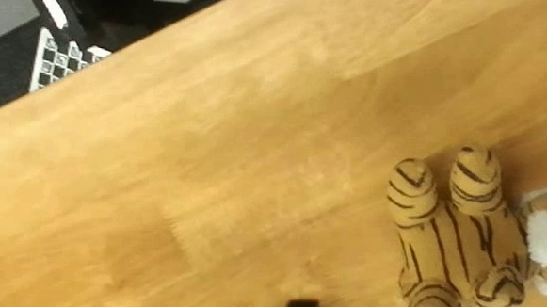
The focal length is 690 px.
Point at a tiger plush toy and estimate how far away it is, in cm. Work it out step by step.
Position in the image: (481, 246)
Opposite edges: (464, 147), (519, 303)
Apparent size = √((519 - 464)² + (303 - 147)²) = 165 px
Real size ≈ 9.9 cm
Depth = focal length · real size / apparent size = 690 · 9.9 / 165 = 41.4 cm
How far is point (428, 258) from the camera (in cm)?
42.5
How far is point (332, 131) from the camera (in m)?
0.44
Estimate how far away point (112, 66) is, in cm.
43.4
